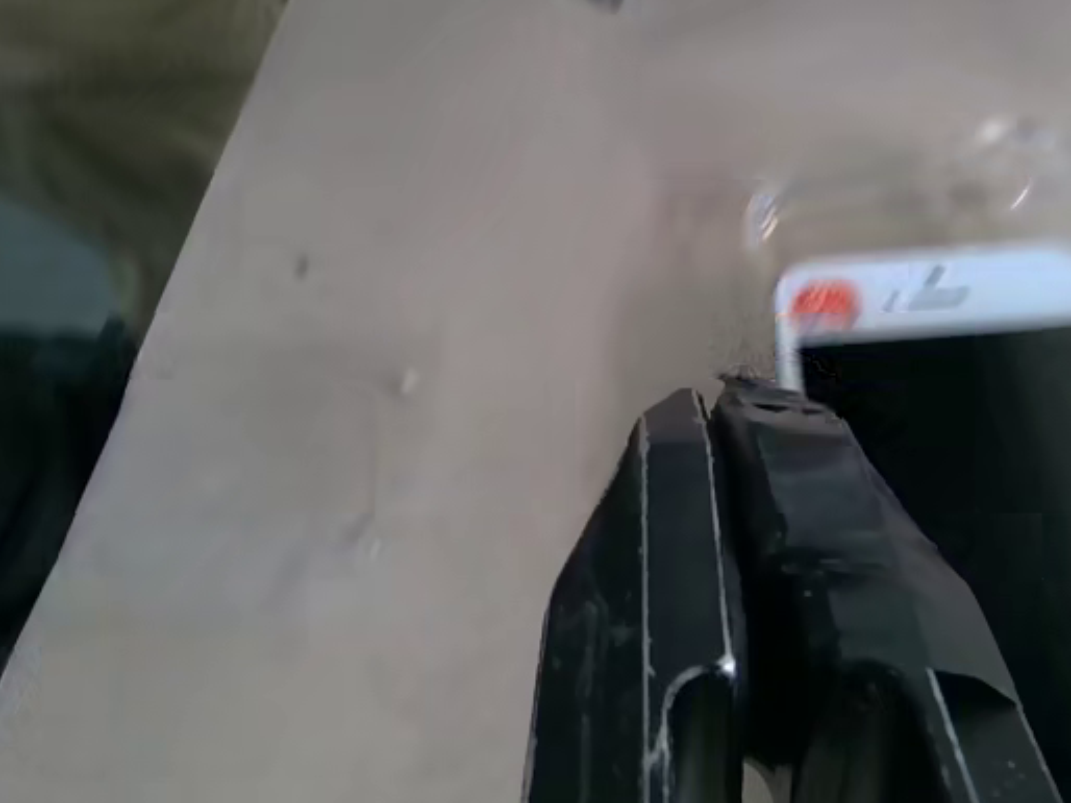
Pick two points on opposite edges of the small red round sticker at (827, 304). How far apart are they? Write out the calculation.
True size ≈ 1.2 cm
Edge pixels: (790, 307), (858, 303)
Apparent size = √((858 - 790)² + (307 - 303)²) = 68 px
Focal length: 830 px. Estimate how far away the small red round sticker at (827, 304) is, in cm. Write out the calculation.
Depth = focal length · true size / apparent size = 830 · 1.2 / 68 = 14.6 cm
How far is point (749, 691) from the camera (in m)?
0.062
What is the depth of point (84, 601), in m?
0.146
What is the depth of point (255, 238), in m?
0.183
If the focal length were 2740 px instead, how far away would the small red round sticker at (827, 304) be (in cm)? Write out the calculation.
Depth = focal length · true size / apparent size = 2740 · 1.2 / 68 = 48.4 cm
